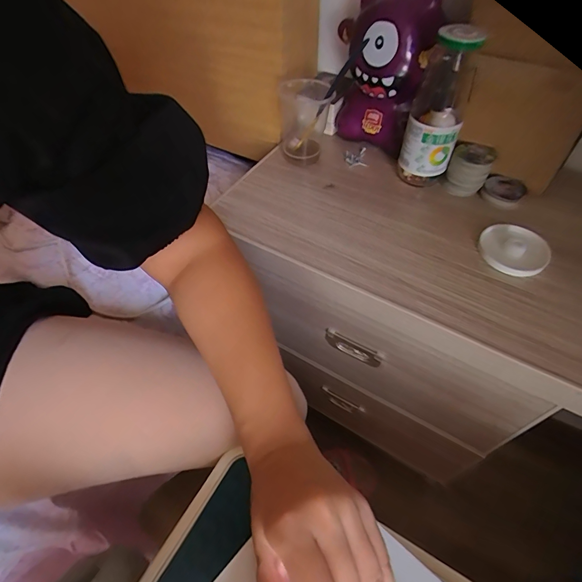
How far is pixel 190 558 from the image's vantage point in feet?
1.349

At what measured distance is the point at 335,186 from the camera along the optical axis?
18.80 inches

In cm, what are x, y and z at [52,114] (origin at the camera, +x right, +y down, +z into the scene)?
(-13.8, -10.2, 21.3)

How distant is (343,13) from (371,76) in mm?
108

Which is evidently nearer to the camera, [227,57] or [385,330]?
[385,330]

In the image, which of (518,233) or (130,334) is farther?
(518,233)

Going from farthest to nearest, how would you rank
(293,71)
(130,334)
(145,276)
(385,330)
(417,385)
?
(293,71), (145,276), (417,385), (385,330), (130,334)

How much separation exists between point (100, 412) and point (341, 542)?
0.228 m

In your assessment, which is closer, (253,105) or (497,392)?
(497,392)

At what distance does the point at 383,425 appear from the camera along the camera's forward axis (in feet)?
1.930

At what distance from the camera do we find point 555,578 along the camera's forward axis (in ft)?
1.959

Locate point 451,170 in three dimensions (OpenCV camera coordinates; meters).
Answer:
(0.199, -0.149, 0.458)

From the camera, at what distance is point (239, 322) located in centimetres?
29.6

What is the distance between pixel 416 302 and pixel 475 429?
20.9cm

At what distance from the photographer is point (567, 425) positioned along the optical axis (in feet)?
2.392

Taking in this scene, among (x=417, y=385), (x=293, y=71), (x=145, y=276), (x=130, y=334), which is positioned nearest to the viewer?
(x=130, y=334)

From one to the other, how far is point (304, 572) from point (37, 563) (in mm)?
425

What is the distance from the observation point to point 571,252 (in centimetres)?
41.2

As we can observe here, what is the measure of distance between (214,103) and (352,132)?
208 mm

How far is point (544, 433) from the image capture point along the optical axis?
752 millimetres

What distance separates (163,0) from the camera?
1.536ft

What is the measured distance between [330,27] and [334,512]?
554 mm

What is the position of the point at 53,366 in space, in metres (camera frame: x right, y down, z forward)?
(-0.208, 0.066, 0.324)
